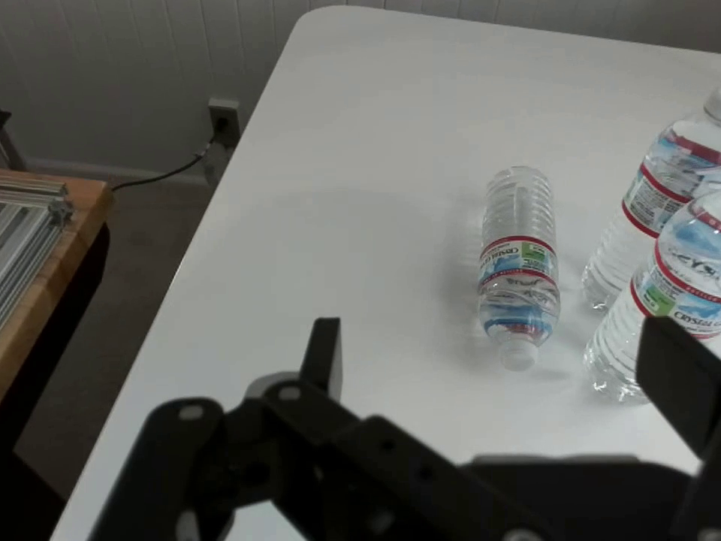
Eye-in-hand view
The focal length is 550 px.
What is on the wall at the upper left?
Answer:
It is an electrical outlet with a cord plugged in.
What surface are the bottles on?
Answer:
They are on a white table.
From this vantage point, how far off is the spot located at (x=80, y=219), in millimetres? Leave out the unit.
Answer:
549
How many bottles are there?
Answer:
There are three bottles.
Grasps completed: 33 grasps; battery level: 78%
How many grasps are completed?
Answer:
33 grasps have been completed.
